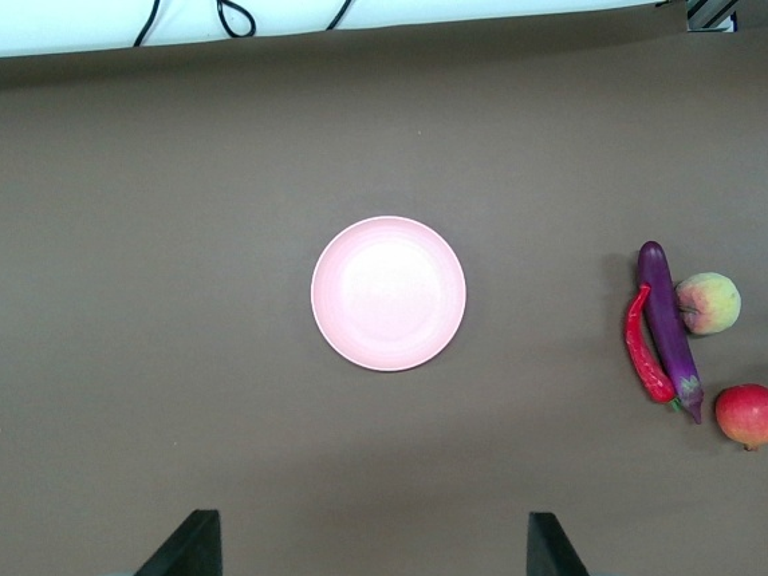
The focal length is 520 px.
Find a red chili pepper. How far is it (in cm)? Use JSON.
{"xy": [648, 365], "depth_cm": 68.1}
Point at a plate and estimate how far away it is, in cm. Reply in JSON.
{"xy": [388, 277], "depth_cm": 67.9}
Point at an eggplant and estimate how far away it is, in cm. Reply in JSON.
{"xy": [665, 322], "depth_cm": 67.1}
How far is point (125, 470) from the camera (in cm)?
67.6
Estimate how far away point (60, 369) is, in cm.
67.1
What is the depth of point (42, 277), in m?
0.669
